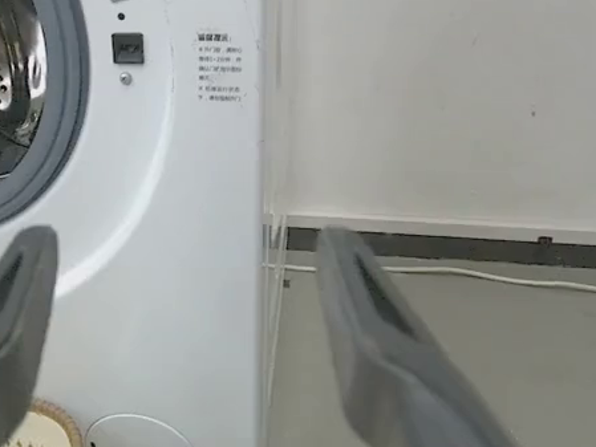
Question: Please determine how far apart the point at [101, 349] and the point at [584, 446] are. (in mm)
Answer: 563

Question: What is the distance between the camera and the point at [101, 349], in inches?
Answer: 21.9

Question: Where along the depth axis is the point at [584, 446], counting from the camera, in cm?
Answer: 80.2

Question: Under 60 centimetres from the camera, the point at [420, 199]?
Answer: no

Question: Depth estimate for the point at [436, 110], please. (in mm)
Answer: 1007

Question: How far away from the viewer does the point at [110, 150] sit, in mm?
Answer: 484

